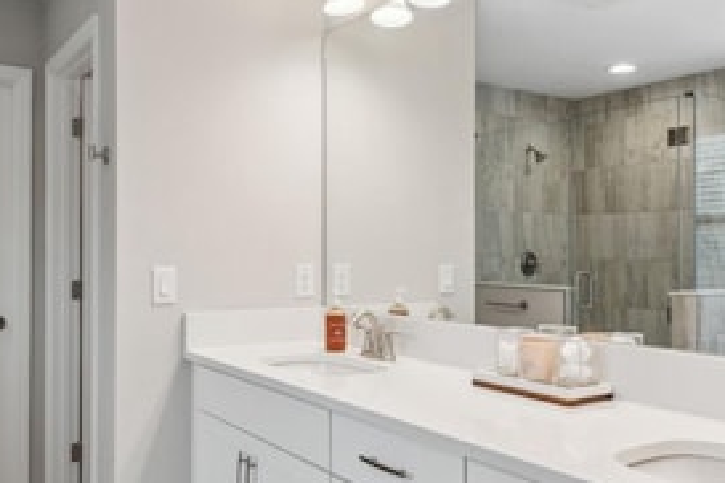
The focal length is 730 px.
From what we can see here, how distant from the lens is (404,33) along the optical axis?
7.99ft

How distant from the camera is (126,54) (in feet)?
7.58

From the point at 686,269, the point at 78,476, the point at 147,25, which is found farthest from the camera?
the point at 78,476

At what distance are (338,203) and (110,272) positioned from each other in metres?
0.84

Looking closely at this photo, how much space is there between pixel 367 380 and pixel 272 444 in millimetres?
310

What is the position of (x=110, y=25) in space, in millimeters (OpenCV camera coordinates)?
(-841, -721, 2356)

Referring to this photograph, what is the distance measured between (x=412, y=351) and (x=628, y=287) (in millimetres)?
854

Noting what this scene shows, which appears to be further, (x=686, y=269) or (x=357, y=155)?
(x=357, y=155)

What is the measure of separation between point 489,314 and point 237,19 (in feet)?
4.42

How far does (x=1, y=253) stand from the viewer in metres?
3.24

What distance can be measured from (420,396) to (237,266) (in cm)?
100

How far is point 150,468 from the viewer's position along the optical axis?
2.40 m

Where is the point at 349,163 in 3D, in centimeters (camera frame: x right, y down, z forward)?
(-5, -29, 265)

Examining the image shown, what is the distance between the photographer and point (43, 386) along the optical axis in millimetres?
3254

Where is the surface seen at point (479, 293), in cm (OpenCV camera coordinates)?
(34, 15, 218)

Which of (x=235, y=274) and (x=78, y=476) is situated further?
(x=78, y=476)

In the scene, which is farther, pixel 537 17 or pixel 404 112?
pixel 404 112

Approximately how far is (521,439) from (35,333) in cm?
261

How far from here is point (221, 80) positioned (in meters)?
2.51

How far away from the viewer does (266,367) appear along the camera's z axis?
7.00 ft

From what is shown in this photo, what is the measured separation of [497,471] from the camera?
4.23ft

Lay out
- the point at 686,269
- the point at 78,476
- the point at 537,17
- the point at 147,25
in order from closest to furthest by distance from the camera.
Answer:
1. the point at 686,269
2. the point at 537,17
3. the point at 147,25
4. the point at 78,476

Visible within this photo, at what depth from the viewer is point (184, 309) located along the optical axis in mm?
2443
